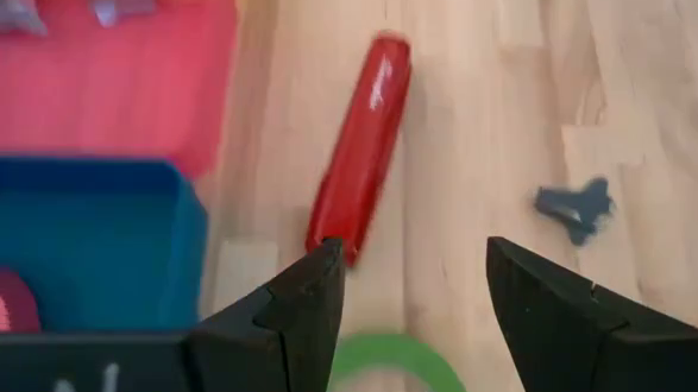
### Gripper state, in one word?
Open

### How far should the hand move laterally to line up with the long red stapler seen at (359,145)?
0.026 m left

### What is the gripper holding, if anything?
The gripper isn't holding anything.

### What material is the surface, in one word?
Wood

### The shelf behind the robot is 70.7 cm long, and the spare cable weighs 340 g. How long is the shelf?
The shelf is 70.7 cm long.

